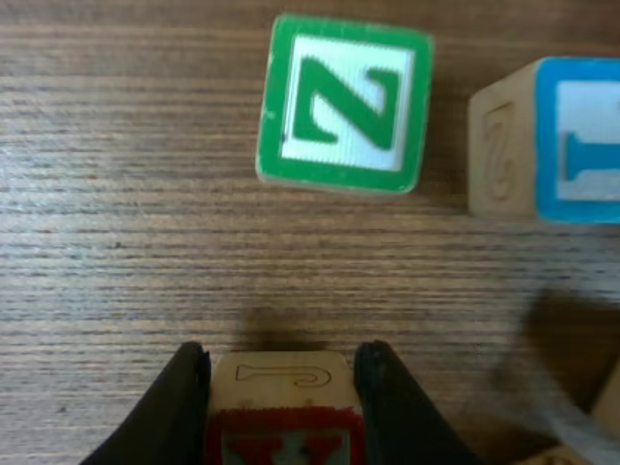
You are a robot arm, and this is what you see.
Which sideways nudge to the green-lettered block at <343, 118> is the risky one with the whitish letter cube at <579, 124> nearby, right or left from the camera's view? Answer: right
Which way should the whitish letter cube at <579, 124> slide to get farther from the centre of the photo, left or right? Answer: right
